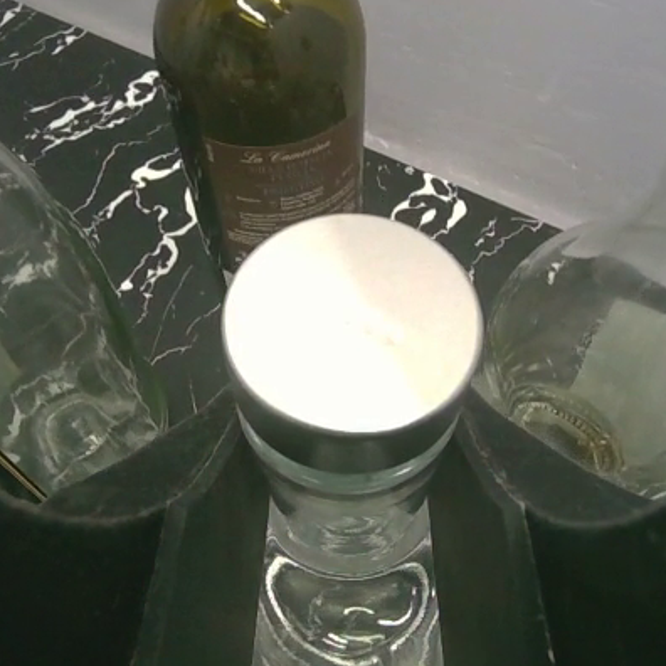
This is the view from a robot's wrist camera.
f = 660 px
To be at the silver cap at column 354, row 323, must the bottle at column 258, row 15 go farther from the camera or closer to it?
Closer.
Does the silver cap at column 354, row 323 come in wider than 3.3 inches? Answer yes or no.
No.
Answer down or up: on screen, which way is the silver cap at column 354, row 323 from the bottle?
Down.
